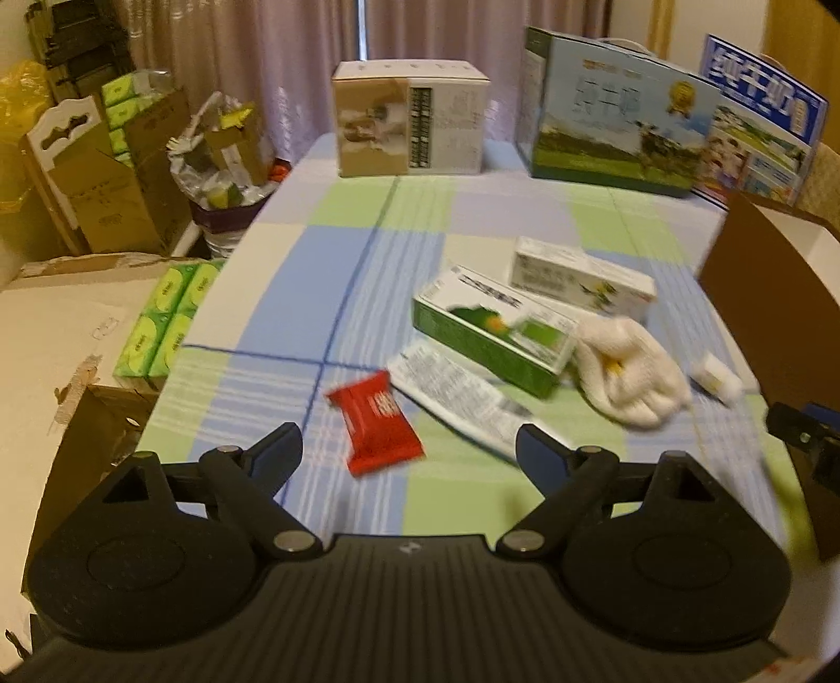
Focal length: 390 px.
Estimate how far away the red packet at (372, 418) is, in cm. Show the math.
Real size ≈ 5.8 cm
Edges: (360, 379), (388, 467)
Apparent size = √((388 − 360)² + (467 − 379)²) = 92 px
Distance = focal length × real size / apparent size = 390 × 5.8 / 92 = 24.6 cm
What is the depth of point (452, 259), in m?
0.357
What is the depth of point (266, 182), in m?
0.918
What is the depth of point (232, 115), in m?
0.793
